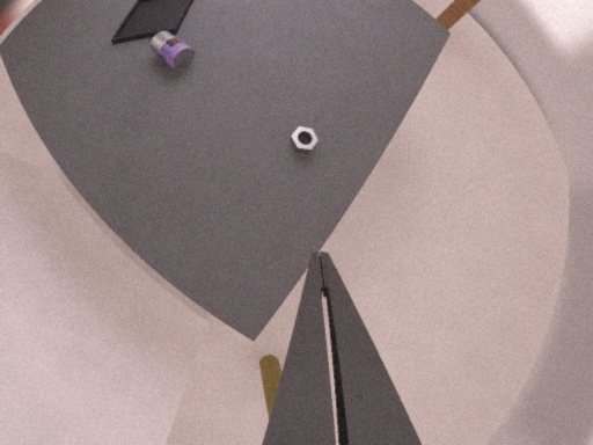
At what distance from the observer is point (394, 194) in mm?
1102

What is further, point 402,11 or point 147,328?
point 147,328

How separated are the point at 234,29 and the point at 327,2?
19.4cm

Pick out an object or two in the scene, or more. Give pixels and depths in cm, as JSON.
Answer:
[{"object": "nut", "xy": [307, 136], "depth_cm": 24.5}, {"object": "tray", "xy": [152, 20], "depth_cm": 21.1}, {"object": "battery", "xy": [171, 50], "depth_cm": 19.1}]

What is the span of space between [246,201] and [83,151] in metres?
0.225

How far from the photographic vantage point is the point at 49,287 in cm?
29.0

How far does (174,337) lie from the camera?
22.71 inches

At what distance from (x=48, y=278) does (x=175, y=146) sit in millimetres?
513

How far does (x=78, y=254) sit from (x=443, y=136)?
1936 mm

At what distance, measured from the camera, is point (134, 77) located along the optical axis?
0.208 m

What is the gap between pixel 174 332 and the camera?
0.607 metres

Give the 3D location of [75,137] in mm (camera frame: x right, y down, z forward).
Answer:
(-285, -110, 186)

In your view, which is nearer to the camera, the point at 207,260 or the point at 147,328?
the point at 207,260

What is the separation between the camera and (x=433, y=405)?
1.105m

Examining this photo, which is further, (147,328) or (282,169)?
(147,328)

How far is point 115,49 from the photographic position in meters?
0.200

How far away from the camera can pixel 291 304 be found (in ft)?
3.117

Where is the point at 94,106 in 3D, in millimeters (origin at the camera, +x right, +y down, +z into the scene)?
(-267, -154, 193)
